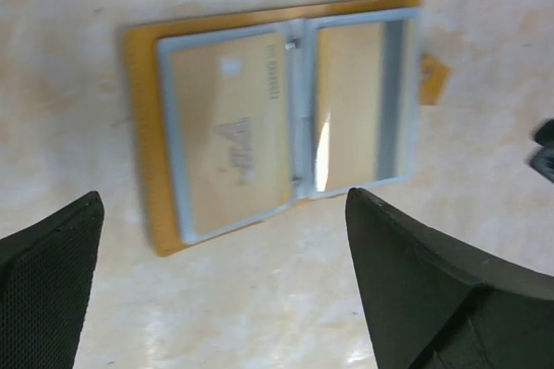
width of the card holder at pixel <290, 92> - 92 millimeters
the card holder at pixel <290, 92> depth value - 208 millimeters
